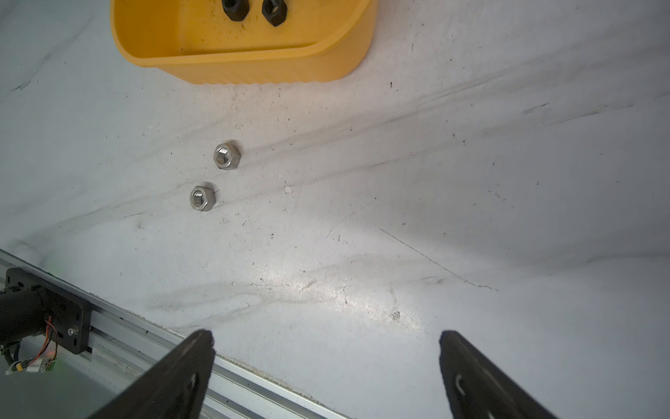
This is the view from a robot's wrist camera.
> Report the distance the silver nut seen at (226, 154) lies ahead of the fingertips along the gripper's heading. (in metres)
Around 0.187 m forward.
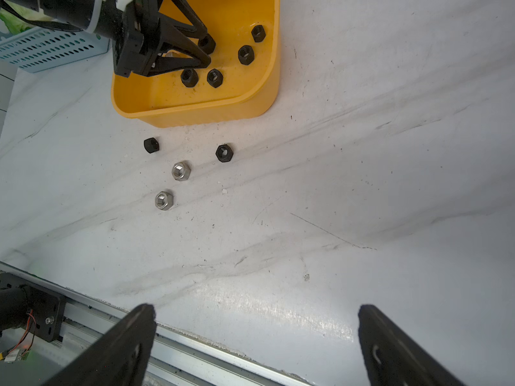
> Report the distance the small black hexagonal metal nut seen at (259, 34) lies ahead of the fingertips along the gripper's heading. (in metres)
Around 0.300 m forward.
